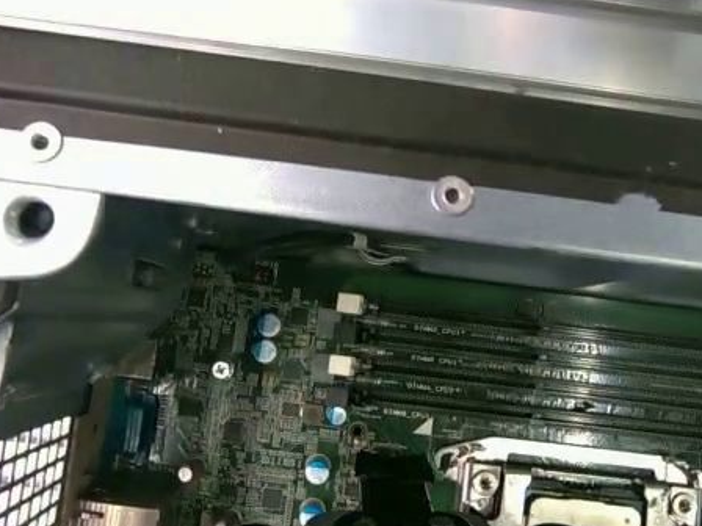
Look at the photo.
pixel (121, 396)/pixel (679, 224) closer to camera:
pixel (679, 224)
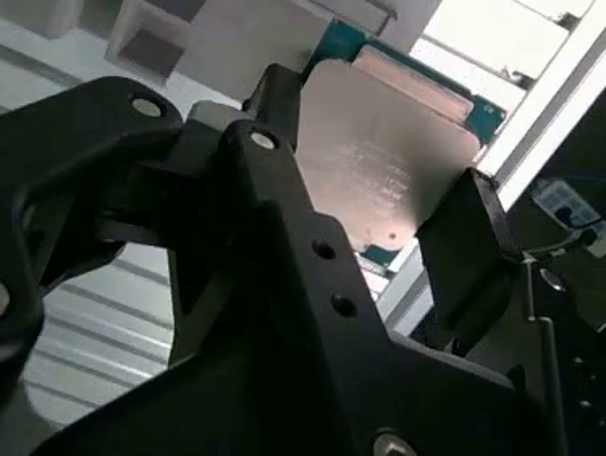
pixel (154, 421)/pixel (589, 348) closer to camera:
pixel (154, 421)
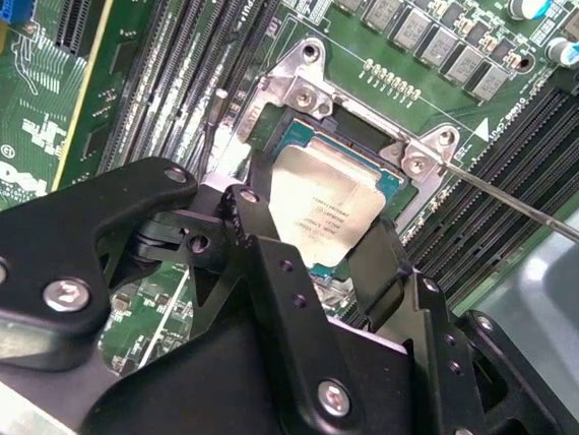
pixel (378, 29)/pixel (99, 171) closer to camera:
pixel (378, 29)
